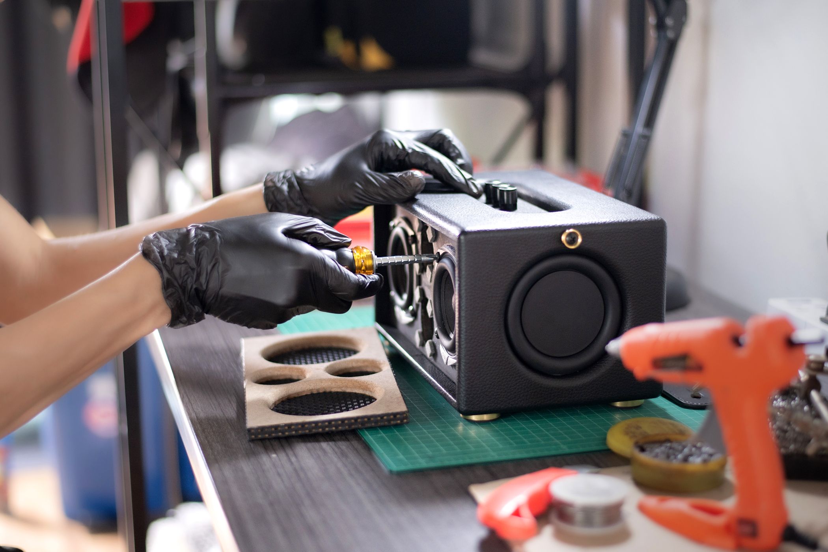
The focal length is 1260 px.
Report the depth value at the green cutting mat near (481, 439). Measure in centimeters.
102.8 cm
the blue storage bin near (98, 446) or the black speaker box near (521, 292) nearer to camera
the black speaker box
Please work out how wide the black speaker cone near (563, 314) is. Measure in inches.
3.5 in
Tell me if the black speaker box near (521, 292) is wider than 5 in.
yes
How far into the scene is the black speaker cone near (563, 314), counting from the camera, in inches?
41.1 in
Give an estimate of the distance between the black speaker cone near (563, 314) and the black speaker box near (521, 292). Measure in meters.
0.046 m
